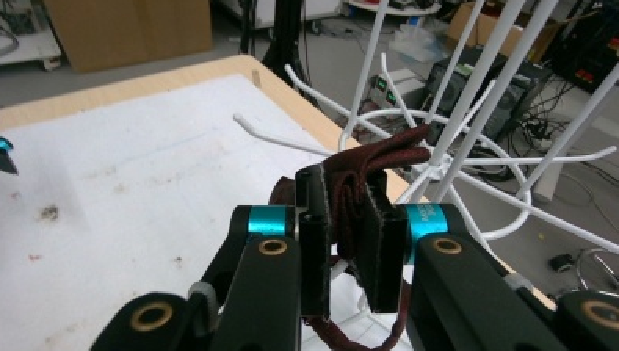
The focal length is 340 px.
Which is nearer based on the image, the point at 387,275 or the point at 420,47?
the point at 387,275

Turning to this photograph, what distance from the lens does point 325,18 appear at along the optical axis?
2.72 meters

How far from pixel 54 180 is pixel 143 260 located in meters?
0.17

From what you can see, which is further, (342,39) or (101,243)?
(342,39)

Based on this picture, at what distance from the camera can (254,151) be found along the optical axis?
476mm

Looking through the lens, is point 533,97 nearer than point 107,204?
No

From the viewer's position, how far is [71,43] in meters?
1.59

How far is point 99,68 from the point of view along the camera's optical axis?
1.73 metres

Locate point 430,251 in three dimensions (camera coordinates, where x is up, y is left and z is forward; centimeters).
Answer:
(-1.6, -2.5, 7.0)

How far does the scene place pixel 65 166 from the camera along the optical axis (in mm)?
412

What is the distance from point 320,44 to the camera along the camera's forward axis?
93.61 inches

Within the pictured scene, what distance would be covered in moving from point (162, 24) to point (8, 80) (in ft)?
2.53

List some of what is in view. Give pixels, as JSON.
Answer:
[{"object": "dark red strap", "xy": [362, 176]}]

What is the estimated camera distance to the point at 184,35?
6.190 ft

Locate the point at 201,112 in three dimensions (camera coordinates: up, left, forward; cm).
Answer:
(9.8, 16.8, 52.5)

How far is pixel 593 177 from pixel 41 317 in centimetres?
212.3

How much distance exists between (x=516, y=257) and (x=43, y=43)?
93.25 inches

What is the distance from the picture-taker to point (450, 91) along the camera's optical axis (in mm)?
1482
